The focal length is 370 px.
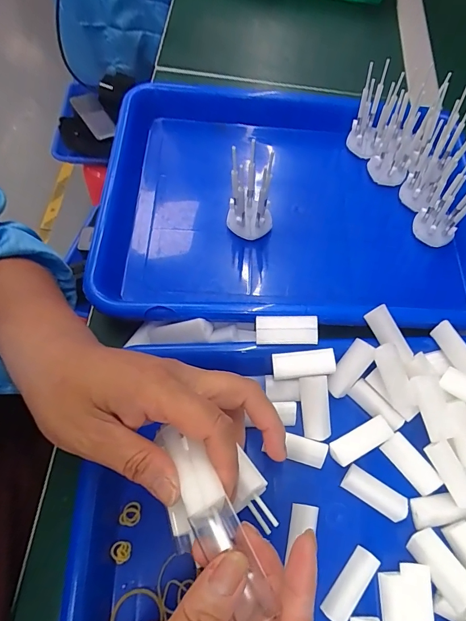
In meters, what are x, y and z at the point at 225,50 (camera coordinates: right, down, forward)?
(0.001, -0.305, 0.484)

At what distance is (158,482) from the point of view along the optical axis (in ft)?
0.581

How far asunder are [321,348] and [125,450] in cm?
14.8

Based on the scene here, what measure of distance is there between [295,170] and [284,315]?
7.03 inches

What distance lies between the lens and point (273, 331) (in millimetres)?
268

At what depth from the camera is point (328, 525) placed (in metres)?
0.237

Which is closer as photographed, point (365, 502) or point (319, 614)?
point (319, 614)

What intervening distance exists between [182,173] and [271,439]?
0.274 metres

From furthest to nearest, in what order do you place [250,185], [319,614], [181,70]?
[181,70], [250,185], [319,614]

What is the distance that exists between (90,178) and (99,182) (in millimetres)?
25

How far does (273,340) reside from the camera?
0.881 feet

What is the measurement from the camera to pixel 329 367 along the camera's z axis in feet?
0.852

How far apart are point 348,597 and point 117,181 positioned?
380mm

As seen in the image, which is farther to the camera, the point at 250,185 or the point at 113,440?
the point at 250,185

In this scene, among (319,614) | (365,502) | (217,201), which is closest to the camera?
(319,614)

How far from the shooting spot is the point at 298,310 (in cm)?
27.5

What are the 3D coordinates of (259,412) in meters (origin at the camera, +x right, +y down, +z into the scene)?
(0.017, 0.060, 0.204)

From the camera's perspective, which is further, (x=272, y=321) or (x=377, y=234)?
(x=377, y=234)

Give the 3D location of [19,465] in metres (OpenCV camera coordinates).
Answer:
(-0.135, 0.105, 0.257)

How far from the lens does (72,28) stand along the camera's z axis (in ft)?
3.192

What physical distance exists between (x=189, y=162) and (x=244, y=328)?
187mm

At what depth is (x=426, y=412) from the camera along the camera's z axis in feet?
0.758

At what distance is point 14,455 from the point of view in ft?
0.834
